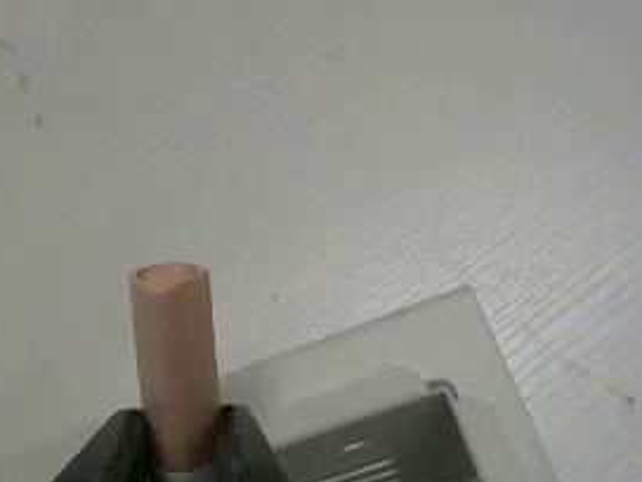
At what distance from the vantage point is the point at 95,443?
0.407 ft

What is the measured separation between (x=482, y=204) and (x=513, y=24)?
0.235ft

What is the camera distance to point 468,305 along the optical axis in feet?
0.545

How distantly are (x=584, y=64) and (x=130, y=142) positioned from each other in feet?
0.532

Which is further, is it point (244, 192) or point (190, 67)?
point (190, 67)

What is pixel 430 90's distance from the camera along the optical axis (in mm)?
339

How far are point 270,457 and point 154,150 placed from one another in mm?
239

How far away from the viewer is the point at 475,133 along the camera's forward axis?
0.329 meters

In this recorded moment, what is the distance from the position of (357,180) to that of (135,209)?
0.080m

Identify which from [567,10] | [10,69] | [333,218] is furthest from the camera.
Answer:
[10,69]

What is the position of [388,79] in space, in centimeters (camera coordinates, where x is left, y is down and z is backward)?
(-2.3, -5.7, -34.3)

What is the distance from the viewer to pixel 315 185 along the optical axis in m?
0.329

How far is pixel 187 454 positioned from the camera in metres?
0.139

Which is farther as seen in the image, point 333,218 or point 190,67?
point 190,67

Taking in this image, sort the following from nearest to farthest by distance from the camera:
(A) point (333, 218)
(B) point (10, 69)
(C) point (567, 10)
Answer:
1. (A) point (333, 218)
2. (C) point (567, 10)
3. (B) point (10, 69)

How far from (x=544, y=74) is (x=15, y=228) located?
19.6 cm

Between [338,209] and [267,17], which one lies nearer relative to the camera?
[338,209]

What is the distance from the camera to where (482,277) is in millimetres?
306

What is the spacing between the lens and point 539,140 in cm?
32.4

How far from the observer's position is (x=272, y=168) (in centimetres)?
33.4

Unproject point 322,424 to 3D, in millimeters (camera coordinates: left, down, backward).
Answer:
(0, 32, -161)

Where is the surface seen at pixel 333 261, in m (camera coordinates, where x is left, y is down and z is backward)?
(-0.004, 0.007, -0.316)
